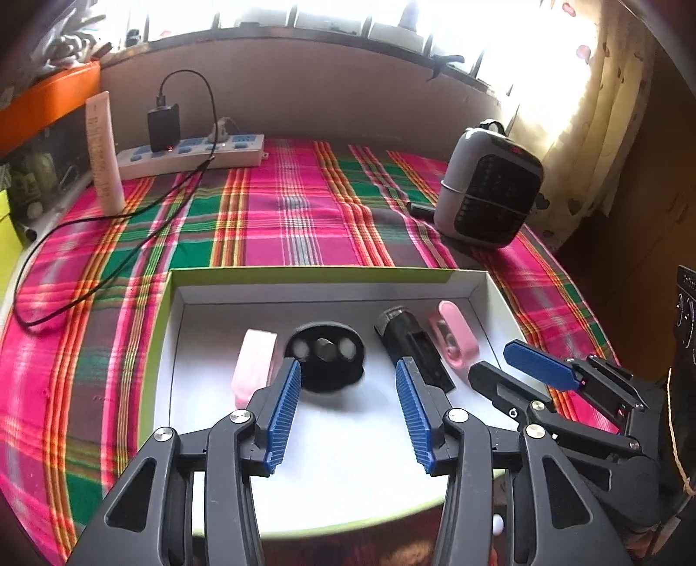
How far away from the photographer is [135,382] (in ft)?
0.407

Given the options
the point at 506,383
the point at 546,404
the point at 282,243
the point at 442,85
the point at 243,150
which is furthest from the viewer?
the point at 442,85

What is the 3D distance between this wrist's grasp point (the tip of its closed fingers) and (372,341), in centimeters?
5.4

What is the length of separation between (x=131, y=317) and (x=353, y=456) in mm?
181

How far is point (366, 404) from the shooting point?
15.2cm

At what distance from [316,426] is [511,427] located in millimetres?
143

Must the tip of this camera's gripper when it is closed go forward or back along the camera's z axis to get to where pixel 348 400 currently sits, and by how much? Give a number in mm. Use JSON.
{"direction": "forward", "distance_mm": 21}

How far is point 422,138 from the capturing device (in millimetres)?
507

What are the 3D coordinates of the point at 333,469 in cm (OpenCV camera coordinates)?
(-0.8, 9.4, 12.4)

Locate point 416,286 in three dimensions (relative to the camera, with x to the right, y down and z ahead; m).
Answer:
(0.053, -0.007, 0.202)

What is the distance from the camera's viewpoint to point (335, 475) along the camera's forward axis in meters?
0.122

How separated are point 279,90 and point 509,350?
1.686ft

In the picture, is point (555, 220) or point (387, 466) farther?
point (555, 220)

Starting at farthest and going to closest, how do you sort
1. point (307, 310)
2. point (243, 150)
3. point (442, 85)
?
1. point (442, 85)
2. point (243, 150)
3. point (307, 310)

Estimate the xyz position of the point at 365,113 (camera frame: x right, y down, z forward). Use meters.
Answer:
(0.034, -0.359, 0.441)

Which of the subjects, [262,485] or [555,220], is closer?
[262,485]

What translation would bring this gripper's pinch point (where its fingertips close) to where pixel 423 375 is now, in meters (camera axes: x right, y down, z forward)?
(0.046, 0.013, 0.022)

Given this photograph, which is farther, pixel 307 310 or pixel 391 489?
pixel 307 310

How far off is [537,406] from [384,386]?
9.4cm

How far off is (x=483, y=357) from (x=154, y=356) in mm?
225

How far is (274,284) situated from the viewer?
171mm

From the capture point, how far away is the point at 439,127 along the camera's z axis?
1.617 ft

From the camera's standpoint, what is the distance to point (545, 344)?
0.715ft

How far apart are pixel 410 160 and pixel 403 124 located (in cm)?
10.2

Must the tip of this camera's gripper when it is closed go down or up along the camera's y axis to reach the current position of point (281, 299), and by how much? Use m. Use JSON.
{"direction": "up", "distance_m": 0.032}

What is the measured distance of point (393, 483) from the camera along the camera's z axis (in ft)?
0.403

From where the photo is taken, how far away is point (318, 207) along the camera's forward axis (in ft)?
0.893
